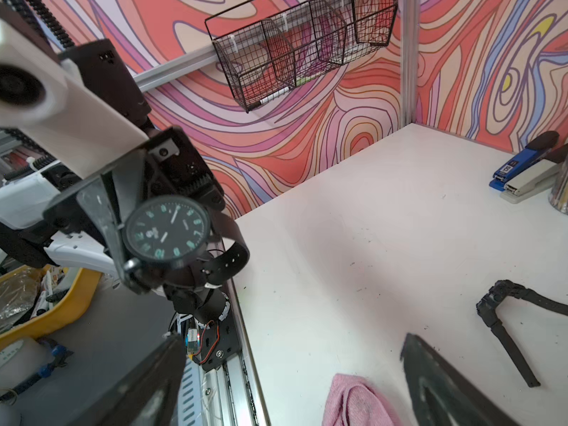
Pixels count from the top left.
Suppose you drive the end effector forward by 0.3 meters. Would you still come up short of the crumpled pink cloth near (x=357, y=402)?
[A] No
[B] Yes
[A] No
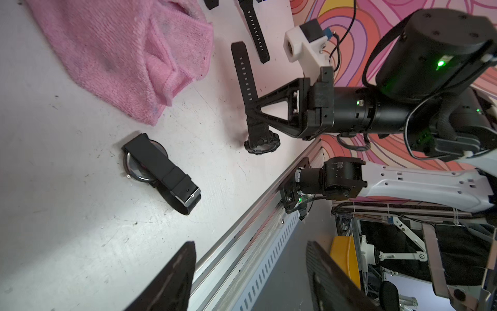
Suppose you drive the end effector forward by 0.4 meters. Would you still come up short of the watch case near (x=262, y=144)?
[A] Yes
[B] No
[B] No
